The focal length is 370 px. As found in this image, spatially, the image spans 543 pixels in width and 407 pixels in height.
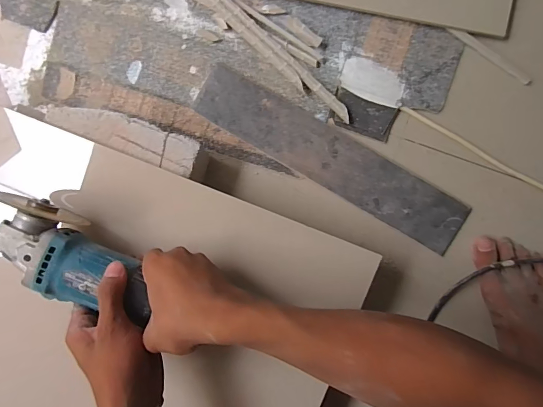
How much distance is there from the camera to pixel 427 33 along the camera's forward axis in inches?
19.19

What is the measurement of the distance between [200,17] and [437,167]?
0.383 meters

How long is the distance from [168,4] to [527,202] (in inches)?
21.96

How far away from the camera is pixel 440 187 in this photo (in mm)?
501

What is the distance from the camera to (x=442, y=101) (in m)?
0.494

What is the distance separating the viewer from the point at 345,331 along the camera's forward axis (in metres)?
0.306

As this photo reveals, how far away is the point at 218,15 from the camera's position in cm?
48.9

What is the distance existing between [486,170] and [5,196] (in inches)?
22.59

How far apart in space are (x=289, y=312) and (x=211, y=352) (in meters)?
0.201

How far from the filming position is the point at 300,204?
1.672 feet

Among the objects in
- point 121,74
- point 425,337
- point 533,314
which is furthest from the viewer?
point 121,74

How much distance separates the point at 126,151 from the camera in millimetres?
451

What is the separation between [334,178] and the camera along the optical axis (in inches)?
19.77

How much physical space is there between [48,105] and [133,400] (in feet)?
1.376

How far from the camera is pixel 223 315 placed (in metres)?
0.317

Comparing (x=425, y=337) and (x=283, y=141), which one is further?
(x=283, y=141)

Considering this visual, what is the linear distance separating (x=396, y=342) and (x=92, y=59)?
52.7 centimetres

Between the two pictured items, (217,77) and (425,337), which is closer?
(425,337)

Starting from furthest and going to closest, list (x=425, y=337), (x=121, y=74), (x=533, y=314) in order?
(x=121, y=74) → (x=533, y=314) → (x=425, y=337)

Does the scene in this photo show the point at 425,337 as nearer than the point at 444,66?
Yes

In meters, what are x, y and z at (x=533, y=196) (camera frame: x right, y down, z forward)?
(0.352, -0.009, 0.494)

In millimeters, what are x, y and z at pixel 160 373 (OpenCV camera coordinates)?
(-115, 176, 381)

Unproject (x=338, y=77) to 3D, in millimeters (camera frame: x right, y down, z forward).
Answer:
(91, -171, 498)
